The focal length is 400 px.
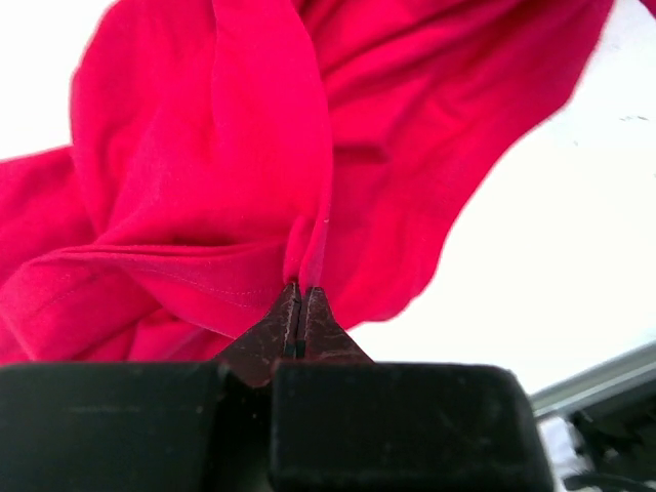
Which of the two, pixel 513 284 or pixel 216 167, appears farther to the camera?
pixel 513 284

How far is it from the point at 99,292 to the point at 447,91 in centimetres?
20.0

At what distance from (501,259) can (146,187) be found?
200 mm

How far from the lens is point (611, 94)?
0.218m

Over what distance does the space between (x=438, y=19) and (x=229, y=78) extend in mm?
103

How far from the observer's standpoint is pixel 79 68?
0.189 m

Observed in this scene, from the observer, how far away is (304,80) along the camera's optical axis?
6.85 inches

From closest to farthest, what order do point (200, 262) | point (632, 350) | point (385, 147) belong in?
point (200, 262) → point (385, 147) → point (632, 350)

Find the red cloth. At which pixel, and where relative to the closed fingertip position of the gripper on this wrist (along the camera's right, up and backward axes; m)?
(237, 174), offset (-0.032, 0.051, -0.033)

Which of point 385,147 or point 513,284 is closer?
point 385,147

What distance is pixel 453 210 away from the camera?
21.8cm

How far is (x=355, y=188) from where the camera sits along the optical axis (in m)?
0.207

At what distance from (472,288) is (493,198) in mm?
55

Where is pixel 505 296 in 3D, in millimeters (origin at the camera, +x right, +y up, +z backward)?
(114, -29, -245)

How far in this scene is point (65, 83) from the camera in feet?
0.669

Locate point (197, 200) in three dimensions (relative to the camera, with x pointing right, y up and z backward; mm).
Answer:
(-56, 23, -182)

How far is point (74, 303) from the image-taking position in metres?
0.191

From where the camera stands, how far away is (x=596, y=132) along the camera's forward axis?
8.79 inches
